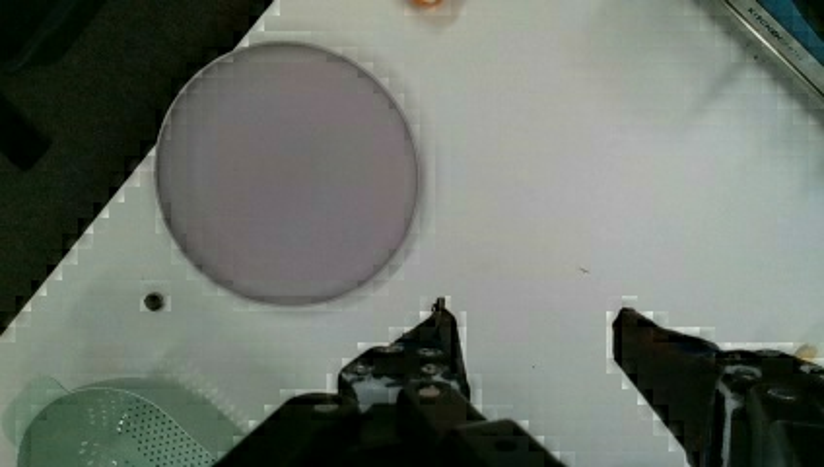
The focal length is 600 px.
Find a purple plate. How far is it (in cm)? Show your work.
Location: (286, 170)
Edges: (156, 174), (418, 174)
Size in pixels = 418 - 156 = 262 px
Actual size ~ 20.9 cm
Depth = focal length * actual size / size in pixels = 600 * 20.9 / 262 = 47.9 cm
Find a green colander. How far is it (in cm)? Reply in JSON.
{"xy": [117, 429], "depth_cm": 46.5}
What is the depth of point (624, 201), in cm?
51.5
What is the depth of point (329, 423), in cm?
9.8
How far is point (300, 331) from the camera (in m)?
0.49
